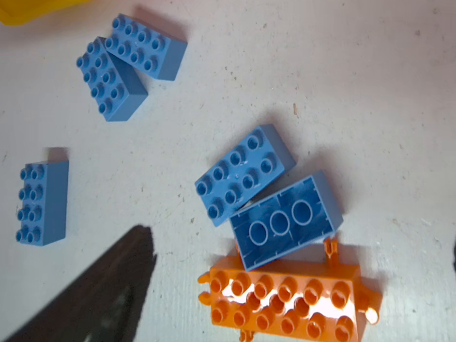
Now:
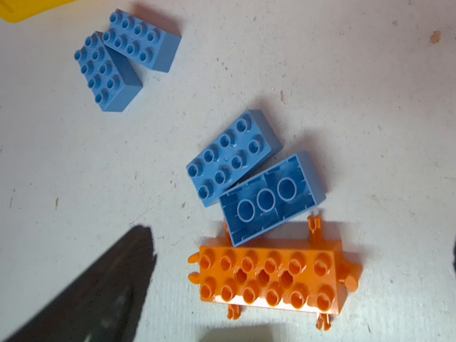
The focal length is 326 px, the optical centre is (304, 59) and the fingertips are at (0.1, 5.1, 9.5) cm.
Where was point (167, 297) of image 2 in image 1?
[176, 315]
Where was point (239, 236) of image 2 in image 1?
[252, 260]
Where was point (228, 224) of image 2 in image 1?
[240, 246]
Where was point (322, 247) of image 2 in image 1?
[340, 274]
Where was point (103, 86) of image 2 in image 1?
[107, 95]
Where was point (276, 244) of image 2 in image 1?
[291, 268]
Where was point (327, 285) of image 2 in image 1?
[346, 317]
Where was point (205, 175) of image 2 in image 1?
[215, 193]
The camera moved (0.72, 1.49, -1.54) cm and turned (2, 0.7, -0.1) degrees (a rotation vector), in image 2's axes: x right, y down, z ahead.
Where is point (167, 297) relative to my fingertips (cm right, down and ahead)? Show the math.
Same point in image 1: (176, 315)
Lens distortion: small
Without the rotation = (176, 315) rotated by (-2, -0.7, 0.1) degrees = (167, 335)
Parallax in y = 335 − 297 = 38 px
Pixels from centre = 335 − 59 = 276 px
Depth = (focal length × move down − pixels from centre × move ahead) ÷ parallax = (326 × 1.49 − 276 × (-1.54)) ÷ 38 = (485.74 − (-425.04)) ÷ 38 = 910.78 ÷ 38 = 24.0 cm
Right of the camera ≈ -10.1 cm
Down from the camera ≈ 16.4 cm
From the fingertips = (right, down, depth) − fingertips = (-10.1, 16.4, 24.0) − (0.1, 5.1, 9.5) = (-10.2, 11.3, 14.5) cm
Between the fingers? no
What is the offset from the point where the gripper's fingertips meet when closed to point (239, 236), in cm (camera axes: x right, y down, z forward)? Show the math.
Same point in image 1: (252, 260)
Lens distortion: small
Without the rotation = (252, 260) rotated by (-2, -0.7, 0.1) degrees = (246, 276)
Parallax in y = 276 − 236 = 40 px
Pixels from centre = 276 − 59 = 217 px
Depth = (focal length × move down − pixels from centre × move ahead) ÷ parallax = (326 × 1.49 − 217 × (-1.54)) ÷ 40 = (485.74 − (-334.18)) ÷ 40 = 819.92 ÷ 40 = 20.5 cm
Right of the camera ≈ -4.0 cm
Down from the camera ≈ 10.4 cm
From the fingertips = (right, down, depth) − fingertips = (-4.0, 10.4, 20.5) − (0.1, 5.1, 9.5) = (-4.1, 5.3, 11.0) cm
Between the fingers? no
